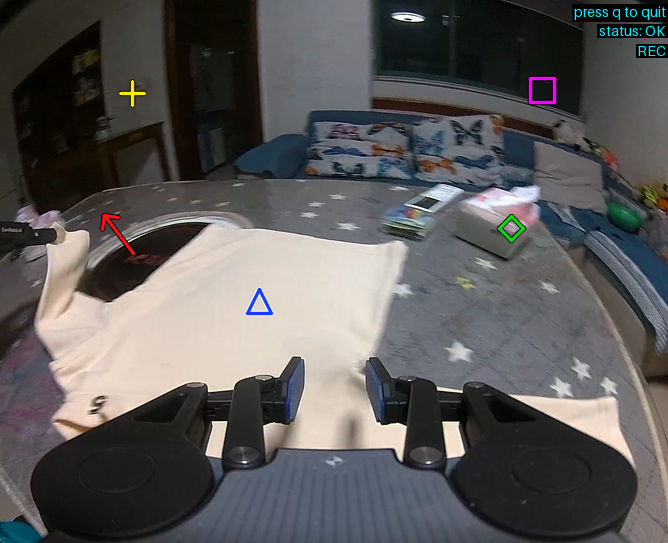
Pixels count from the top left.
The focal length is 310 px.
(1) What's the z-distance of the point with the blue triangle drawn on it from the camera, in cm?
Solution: Around 29.4 cm
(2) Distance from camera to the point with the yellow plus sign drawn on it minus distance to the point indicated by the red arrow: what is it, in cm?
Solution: Around 134.9 cm
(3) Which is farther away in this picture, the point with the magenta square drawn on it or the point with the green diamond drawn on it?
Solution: The point with the magenta square drawn on it
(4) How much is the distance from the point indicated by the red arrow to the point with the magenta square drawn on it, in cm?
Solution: Around 326.4 cm
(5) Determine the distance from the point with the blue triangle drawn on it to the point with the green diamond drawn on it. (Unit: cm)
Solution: Around 31.1 cm
